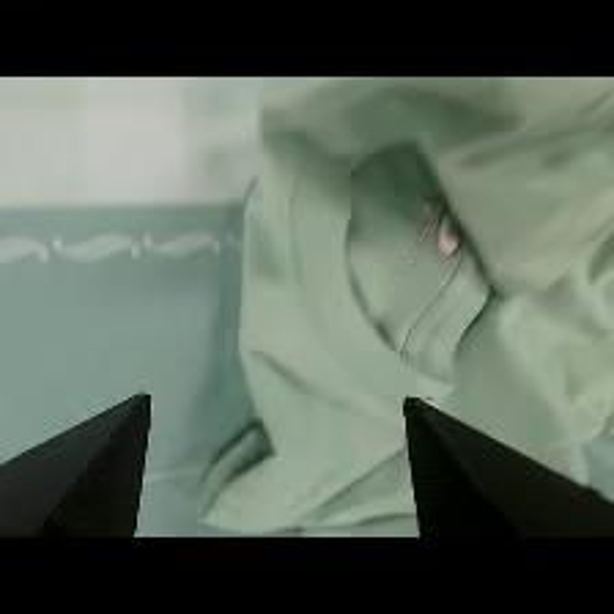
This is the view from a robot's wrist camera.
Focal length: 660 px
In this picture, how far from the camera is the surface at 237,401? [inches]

12.2 inches

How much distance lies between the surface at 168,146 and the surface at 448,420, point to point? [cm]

20.6 centimeters

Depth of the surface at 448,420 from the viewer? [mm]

108 millimeters

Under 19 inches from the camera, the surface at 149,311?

Yep

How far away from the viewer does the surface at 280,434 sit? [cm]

32.1 centimeters

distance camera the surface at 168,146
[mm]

278 millimeters

